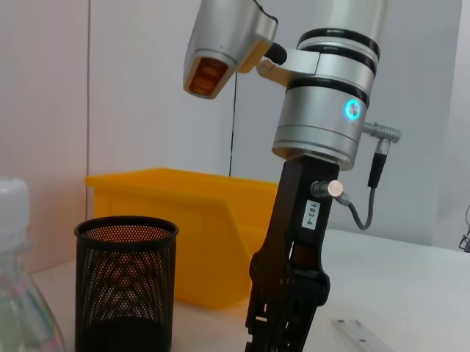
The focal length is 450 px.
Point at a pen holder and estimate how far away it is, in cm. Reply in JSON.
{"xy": [125, 287], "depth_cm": 33.9}
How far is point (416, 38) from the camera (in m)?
0.765
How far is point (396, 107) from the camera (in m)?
0.790
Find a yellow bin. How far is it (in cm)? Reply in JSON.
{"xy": [197, 219], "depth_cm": 44.7}
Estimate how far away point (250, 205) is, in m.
0.555
